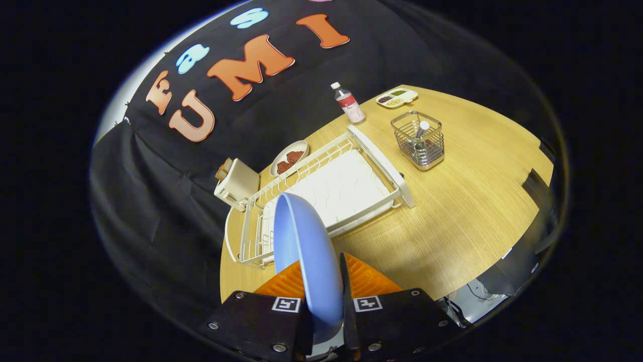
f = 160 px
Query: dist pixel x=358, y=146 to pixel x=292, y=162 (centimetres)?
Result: 27.0 centimetres or so.
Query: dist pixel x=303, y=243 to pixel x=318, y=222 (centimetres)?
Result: 2.8 centimetres or so.
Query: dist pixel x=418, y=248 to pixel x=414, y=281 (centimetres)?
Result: 5.6 centimetres or so.
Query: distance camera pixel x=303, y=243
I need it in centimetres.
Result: Pixel x=303, y=243 sits about 9.9 centimetres away.
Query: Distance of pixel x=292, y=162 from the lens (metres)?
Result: I'd say 0.605 metres.
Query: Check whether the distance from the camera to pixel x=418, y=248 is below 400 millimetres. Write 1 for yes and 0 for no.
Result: 1
